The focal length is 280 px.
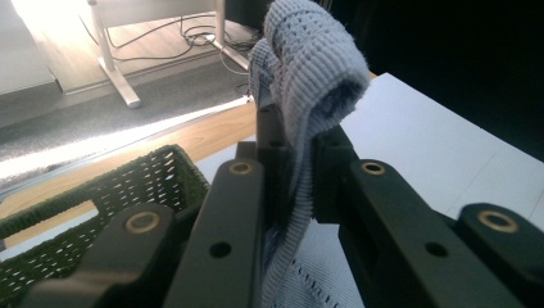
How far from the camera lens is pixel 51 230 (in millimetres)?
332

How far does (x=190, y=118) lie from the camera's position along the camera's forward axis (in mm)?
1455

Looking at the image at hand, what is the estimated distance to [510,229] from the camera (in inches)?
2.39

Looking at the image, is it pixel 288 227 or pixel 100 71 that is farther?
pixel 100 71

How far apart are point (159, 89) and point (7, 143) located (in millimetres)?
725

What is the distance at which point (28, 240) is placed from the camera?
0.316m

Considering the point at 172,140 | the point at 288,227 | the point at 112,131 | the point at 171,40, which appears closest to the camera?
the point at 288,227

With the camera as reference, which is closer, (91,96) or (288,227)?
(288,227)

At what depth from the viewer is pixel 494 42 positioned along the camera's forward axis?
1.079m

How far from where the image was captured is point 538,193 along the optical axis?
0.492 meters

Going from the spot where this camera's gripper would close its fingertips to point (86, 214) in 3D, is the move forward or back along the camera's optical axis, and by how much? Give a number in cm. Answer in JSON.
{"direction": "forward", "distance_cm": 24.8}

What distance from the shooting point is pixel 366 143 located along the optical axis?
52.2 cm

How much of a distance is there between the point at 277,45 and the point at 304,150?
0.036 m

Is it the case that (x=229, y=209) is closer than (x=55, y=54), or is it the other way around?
(x=229, y=209)

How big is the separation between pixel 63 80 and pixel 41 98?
0.171 meters

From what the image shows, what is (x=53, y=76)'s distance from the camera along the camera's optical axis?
4.555 ft

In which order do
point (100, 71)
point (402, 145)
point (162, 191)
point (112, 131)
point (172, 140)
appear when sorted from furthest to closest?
point (100, 71) > point (112, 131) > point (402, 145) > point (172, 140) > point (162, 191)

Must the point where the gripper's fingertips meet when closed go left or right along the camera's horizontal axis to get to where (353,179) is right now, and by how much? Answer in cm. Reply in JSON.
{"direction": "right", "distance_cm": 1.8}

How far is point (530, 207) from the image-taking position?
0.468 metres

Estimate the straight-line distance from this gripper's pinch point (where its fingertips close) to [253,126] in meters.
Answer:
0.438

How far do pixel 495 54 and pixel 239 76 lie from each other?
133.2 cm

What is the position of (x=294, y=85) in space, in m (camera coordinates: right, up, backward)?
(0.007, 0.020, -0.083)

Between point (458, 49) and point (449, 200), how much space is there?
1.051 m

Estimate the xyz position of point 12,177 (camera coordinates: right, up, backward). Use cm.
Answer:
(-102.9, -9.4, -109.6)

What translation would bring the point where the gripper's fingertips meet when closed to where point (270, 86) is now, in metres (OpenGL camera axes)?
(-0.005, 0.022, -0.004)

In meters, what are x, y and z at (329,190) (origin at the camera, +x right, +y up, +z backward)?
(0.019, -0.012, -0.090)

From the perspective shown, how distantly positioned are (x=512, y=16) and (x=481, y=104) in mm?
330
